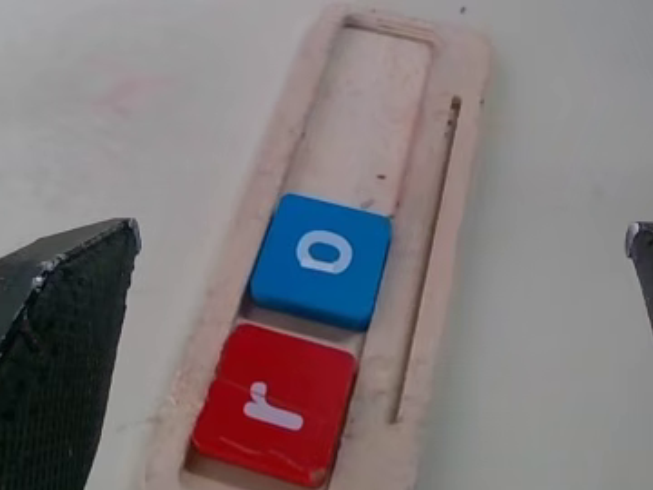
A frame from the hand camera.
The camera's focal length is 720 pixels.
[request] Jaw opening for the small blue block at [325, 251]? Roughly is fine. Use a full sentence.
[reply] The small blue block at [325, 251] has a width of 3 centimeters.
